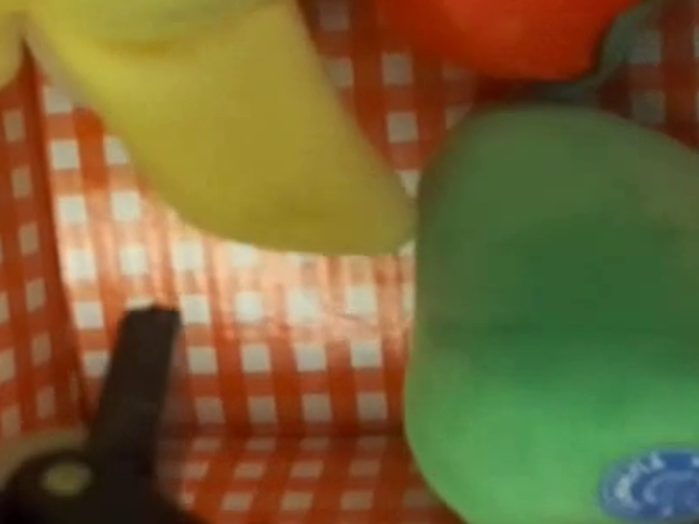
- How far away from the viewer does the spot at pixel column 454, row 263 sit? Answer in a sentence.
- The depth of the spot at pixel column 454, row 263 is 183mm.
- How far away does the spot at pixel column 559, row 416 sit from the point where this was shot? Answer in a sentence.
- The spot at pixel column 559, row 416 lies at roughly 174mm from the camera.
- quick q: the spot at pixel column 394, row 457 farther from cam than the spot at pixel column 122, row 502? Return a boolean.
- True
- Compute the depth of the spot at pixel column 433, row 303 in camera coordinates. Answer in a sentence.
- By my estimate, the spot at pixel column 433, row 303 is 186mm from the camera.
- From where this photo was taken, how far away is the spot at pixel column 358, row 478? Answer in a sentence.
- The range from the camera to the spot at pixel column 358, row 478 is 226mm.
